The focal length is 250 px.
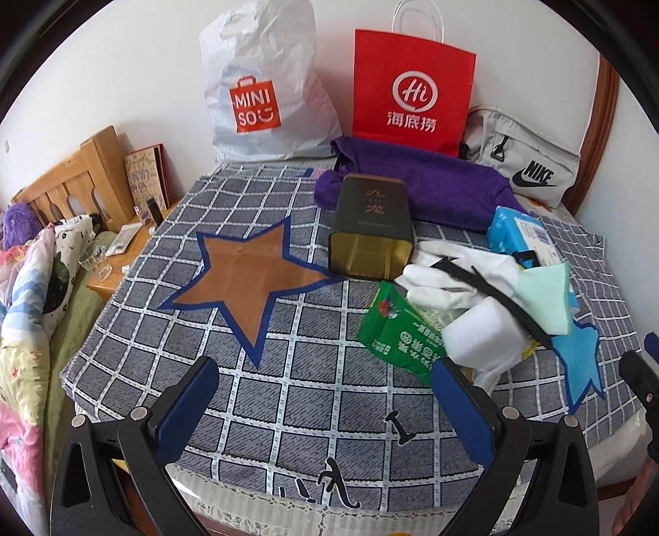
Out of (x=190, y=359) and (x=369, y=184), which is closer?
(x=190, y=359)

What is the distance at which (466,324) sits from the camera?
0.16 m

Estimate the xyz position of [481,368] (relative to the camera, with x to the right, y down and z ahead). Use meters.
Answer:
(0.123, 0.065, 0.166)

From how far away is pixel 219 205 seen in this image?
1.155ft

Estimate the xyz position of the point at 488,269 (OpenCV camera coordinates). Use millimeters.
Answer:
(159, -17, 211)

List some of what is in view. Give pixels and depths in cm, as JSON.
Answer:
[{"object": "white sponge block", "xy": [481, 335], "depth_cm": 14.7}, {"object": "checked cloth", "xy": [288, 395], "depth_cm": 18.9}, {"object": "purple towel", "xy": [433, 184], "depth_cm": 39.4}, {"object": "Miniso plastic bag", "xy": [262, 90], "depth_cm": 30.1}, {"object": "green packet", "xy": [396, 330], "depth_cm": 18.2}, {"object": "grey Nike pouch", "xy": [523, 165], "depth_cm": 36.9}]

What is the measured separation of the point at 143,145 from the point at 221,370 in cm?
78.4

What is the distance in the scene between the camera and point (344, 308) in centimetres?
24.4

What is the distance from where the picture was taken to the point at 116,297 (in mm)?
231

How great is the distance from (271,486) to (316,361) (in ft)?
0.37

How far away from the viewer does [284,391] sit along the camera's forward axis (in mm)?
191

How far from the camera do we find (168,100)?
0.45m

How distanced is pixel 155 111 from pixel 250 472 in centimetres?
83.0

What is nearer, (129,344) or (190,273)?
(129,344)

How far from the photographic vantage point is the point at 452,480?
0.456ft

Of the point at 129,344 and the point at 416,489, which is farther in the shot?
the point at 129,344

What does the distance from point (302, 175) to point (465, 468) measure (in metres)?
0.45

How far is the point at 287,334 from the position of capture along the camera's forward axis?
0.22 meters
